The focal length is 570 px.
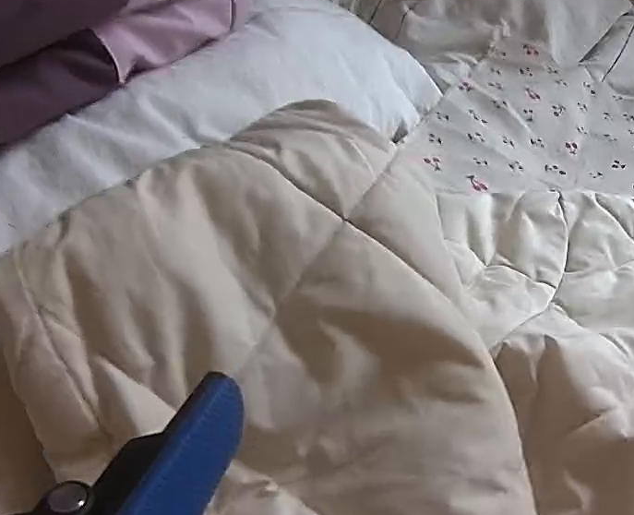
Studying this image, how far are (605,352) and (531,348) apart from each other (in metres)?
0.04

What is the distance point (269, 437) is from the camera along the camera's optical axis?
173 mm

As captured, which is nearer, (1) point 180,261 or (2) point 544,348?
(1) point 180,261

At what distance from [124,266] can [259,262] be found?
0.05m

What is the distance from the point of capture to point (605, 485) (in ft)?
0.60

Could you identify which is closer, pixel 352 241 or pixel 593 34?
pixel 352 241

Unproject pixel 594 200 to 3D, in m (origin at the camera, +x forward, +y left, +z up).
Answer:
(0.347, -0.186, 0.038)

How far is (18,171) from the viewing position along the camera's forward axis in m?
0.21

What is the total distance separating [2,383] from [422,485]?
0.467 feet

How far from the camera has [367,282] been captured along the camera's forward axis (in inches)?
7.30

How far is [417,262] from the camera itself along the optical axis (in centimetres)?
19.5

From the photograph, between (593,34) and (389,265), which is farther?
(593,34)

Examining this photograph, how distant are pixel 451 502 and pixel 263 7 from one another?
0.988 ft

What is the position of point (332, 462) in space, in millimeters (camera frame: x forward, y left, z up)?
(171, -2, -64)

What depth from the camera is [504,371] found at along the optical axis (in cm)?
21.4

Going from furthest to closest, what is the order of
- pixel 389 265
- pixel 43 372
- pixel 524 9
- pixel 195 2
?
pixel 524 9, pixel 195 2, pixel 389 265, pixel 43 372

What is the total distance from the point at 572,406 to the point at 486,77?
12.65 inches

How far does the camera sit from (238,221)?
18.4cm

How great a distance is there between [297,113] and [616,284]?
20.1cm

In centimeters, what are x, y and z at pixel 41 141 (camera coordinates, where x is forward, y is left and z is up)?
(22.8, 12.6, 4.7)

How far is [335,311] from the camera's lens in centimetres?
18.3

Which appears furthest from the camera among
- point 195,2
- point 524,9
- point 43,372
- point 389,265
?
point 524,9

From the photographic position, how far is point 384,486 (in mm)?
162
